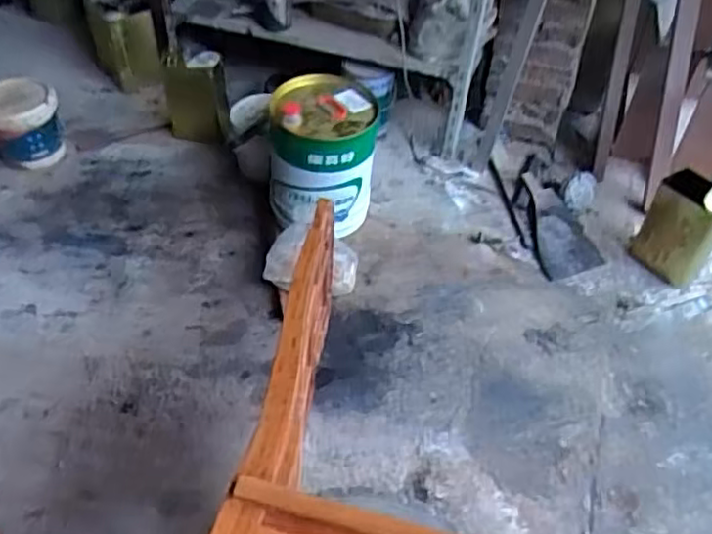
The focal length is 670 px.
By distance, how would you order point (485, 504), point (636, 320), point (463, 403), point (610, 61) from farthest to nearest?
1. point (610, 61)
2. point (636, 320)
3. point (463, 403)
4. point (485, 504)

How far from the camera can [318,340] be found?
48.76 inches

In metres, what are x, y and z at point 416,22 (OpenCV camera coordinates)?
(0.147, -0.603, 1.658)

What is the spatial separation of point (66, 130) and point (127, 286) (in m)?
0.659

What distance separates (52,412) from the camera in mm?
1374

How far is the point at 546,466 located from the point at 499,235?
60.7cm

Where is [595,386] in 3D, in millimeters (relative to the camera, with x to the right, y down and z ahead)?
(518, 260, 1482)

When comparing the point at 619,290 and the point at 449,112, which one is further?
the point at 449,112

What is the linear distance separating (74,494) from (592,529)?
98.6cm

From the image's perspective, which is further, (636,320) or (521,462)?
(636,320)

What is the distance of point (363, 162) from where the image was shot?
1519mm

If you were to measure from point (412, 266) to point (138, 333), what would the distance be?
67.2cm

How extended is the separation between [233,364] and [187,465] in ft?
0.810

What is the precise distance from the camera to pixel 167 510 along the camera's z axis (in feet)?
4.100

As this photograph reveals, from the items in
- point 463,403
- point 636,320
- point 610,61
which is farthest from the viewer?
point 610,61

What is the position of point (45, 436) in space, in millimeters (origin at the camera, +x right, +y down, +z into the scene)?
(-637, 348, 1341)

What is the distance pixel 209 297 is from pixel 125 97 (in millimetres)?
896

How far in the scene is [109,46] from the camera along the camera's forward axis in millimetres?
2128

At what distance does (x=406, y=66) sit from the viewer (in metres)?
1.753

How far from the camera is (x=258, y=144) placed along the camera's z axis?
1715mm

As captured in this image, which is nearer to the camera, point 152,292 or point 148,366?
point 148,366

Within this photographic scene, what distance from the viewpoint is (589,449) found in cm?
139.3

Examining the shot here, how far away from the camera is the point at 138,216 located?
1.766 metres
